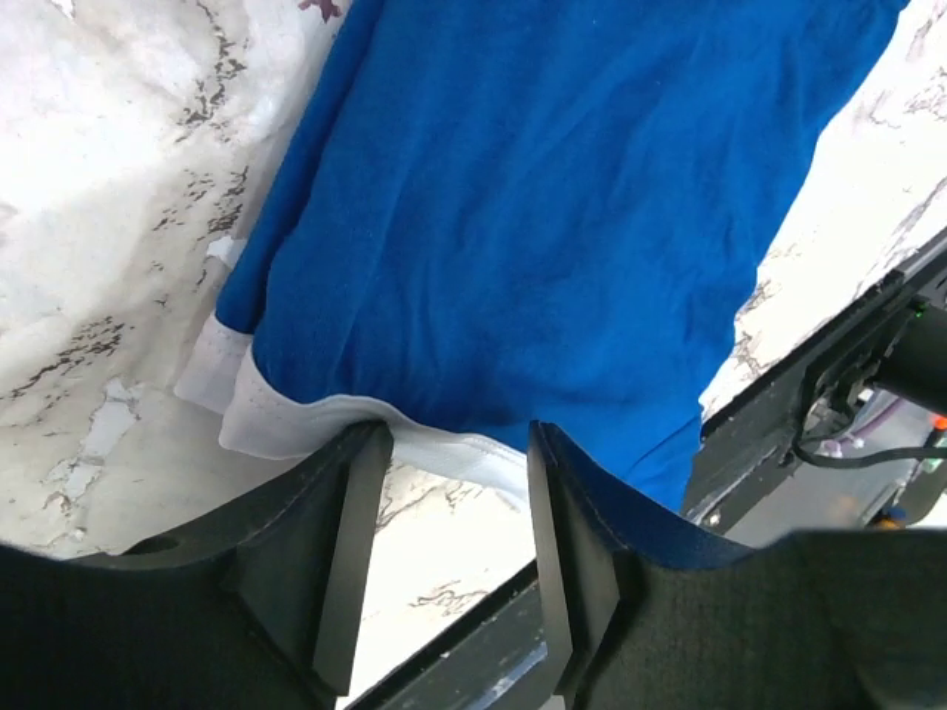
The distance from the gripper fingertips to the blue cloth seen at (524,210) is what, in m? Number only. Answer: 0.059
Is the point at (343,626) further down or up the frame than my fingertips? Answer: down
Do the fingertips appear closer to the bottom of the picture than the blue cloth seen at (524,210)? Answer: yes
